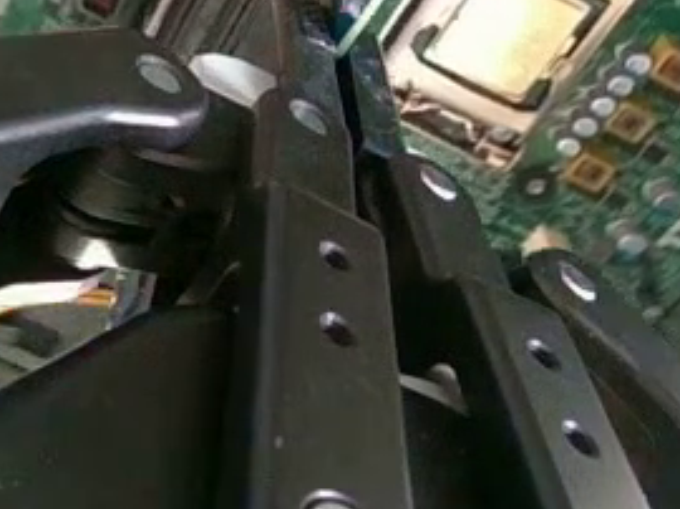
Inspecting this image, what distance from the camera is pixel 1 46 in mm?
98

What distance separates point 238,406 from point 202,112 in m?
0.047

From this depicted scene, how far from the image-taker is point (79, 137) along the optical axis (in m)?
0.099

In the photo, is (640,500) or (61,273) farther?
(61,273)

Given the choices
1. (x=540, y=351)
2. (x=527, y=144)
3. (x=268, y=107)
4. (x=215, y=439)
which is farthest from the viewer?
(x=527, y=144)

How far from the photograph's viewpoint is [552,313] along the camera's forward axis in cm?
10.6

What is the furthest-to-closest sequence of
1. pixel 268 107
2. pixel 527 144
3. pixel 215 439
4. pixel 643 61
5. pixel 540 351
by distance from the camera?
pixel 527 144, pixel 643 61, pixel 268 107, pixel 540 351, pixel 215 439

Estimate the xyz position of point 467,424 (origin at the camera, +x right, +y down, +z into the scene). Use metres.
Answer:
(0.011, 0.015, 0.094)

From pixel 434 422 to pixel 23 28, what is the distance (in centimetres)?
20.8

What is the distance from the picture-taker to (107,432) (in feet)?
0.240

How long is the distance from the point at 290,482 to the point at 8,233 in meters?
0.053

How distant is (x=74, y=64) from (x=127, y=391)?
0.136 ft

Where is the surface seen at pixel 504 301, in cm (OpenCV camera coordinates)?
(1.6, 0.4, 10.3)

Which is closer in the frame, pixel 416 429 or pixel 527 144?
pixel 416 429

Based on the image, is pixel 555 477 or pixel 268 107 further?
pixel 268 107

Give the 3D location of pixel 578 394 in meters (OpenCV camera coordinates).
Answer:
(0.021, 0.012, 0.095)

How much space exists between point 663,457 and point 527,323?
22mm

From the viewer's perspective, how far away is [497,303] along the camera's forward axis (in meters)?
0.101

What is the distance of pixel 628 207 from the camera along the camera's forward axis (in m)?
0.300

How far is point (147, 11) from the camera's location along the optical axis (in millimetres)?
250

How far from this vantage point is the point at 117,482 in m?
0.070

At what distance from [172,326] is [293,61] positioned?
2.50 inches

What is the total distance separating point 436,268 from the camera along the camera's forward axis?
0.109 meters
